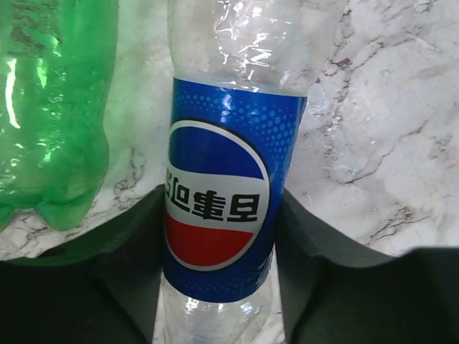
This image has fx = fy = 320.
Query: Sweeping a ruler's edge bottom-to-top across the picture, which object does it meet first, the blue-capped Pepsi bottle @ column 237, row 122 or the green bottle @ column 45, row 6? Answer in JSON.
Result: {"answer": "the blue-capped Pepsi bottle"}
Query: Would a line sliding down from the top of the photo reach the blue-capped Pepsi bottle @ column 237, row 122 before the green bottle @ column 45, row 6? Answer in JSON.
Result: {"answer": "no"}
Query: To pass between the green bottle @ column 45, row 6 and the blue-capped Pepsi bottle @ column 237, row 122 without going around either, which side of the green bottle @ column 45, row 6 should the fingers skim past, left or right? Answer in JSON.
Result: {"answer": "right"}
